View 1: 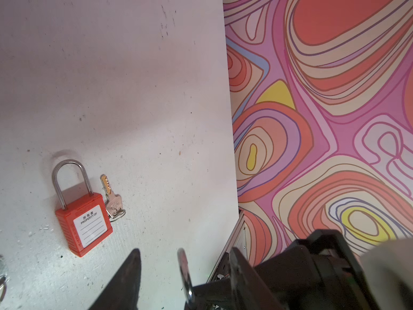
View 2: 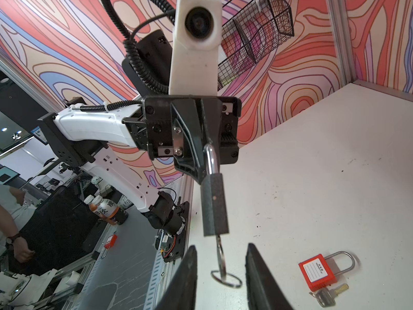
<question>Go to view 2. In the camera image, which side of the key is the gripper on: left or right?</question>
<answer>left</answer>
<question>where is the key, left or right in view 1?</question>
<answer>left</answer>
